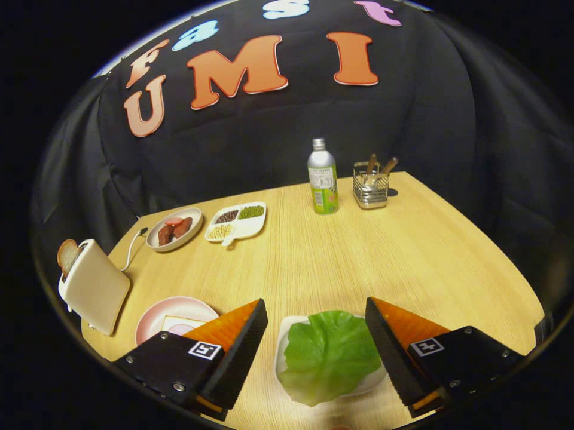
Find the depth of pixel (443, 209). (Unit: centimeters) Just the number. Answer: 35.5
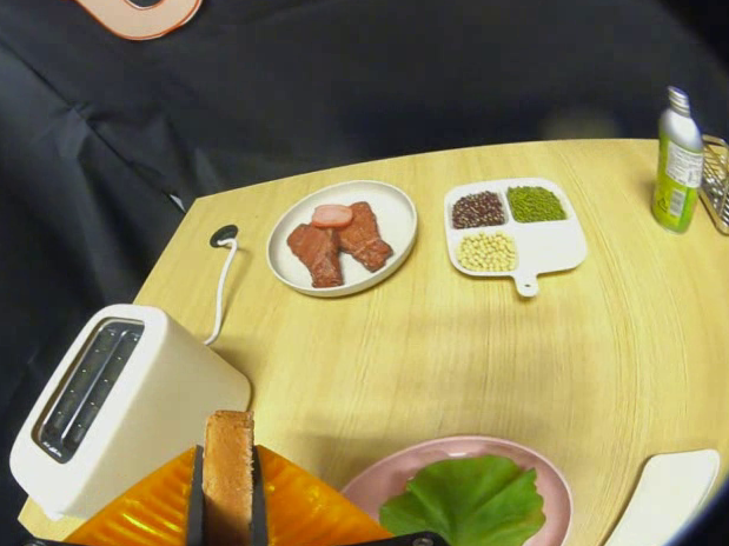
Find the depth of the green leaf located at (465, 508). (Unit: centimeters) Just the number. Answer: 24.0
